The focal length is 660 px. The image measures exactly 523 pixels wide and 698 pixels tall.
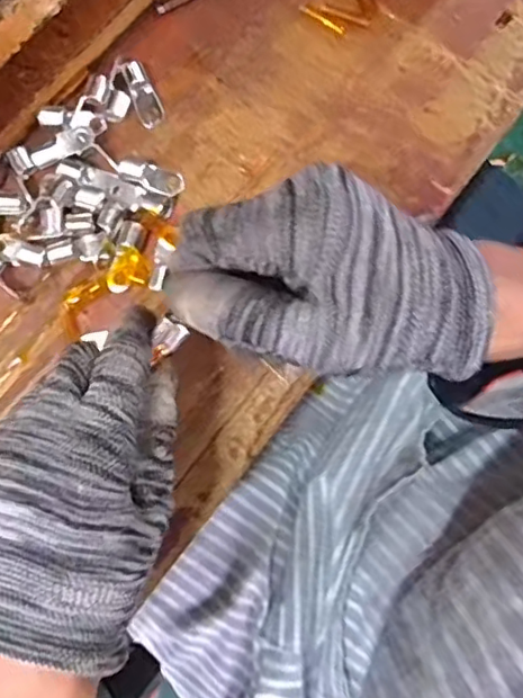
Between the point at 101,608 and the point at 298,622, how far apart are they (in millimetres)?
206

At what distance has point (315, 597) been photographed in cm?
41.2

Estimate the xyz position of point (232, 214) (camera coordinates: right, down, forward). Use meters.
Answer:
(-0.010, -0.046, 0.218)

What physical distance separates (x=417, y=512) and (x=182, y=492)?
13.9 cm

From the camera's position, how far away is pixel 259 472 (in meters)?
0.431

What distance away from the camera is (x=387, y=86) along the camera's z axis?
0.314m

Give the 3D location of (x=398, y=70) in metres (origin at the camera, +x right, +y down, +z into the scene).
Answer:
(0.067, -0.136, 0.314)

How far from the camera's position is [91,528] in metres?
0.217

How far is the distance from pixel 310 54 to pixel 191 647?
1.120 feet

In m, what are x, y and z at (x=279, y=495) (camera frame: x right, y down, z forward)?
(0.009, 0.086, 0.426)

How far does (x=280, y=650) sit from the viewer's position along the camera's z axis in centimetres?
40.5

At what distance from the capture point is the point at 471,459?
1.266 ft

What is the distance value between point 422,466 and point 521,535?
0.132 metres

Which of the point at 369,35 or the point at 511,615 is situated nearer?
the point at 511,615

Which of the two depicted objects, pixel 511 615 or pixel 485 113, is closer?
pixel 511 615

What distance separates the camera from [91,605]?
22.6 centimetres

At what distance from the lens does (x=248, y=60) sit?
0.311 metres

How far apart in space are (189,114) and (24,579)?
21.2 centimetres

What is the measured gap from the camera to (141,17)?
1.009ft

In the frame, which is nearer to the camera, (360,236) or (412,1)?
(360,236)

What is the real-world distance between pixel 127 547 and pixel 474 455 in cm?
22.4
